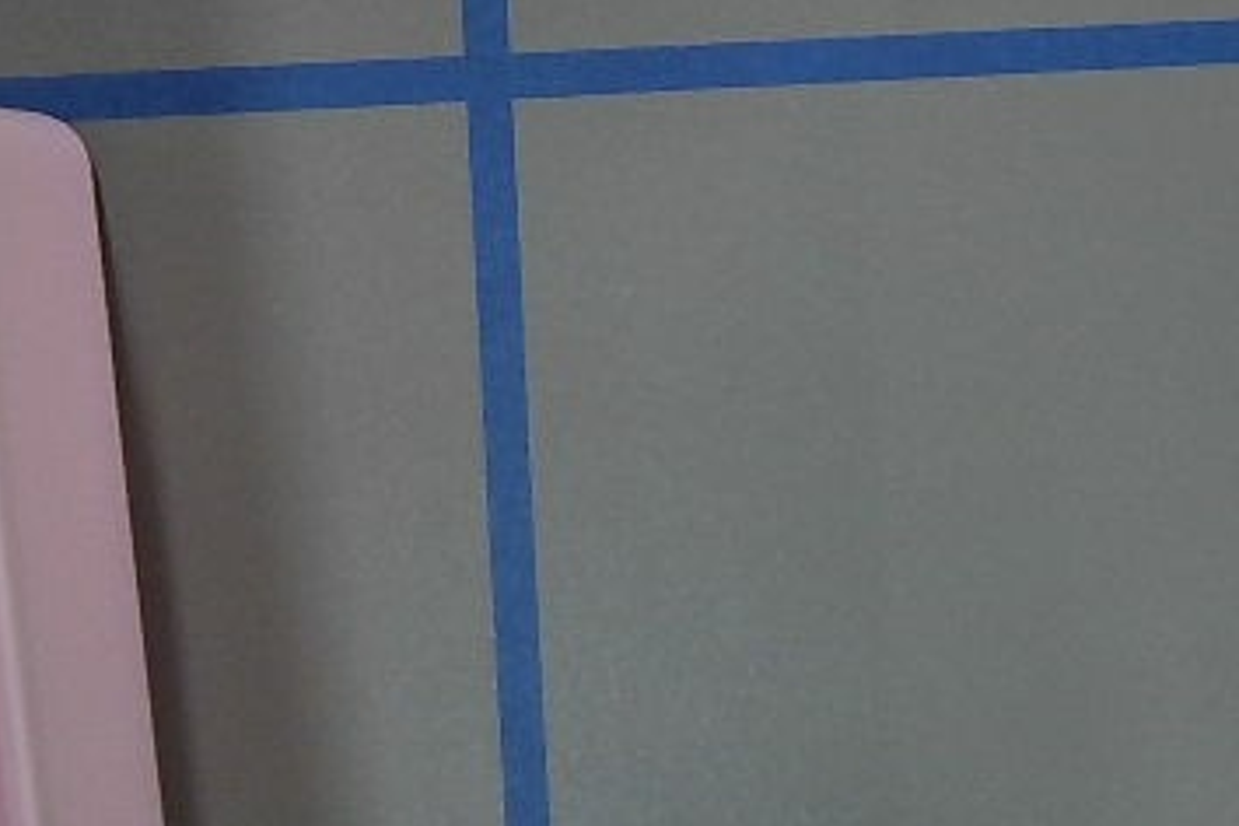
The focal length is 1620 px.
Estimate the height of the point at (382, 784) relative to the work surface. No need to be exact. 0 cm
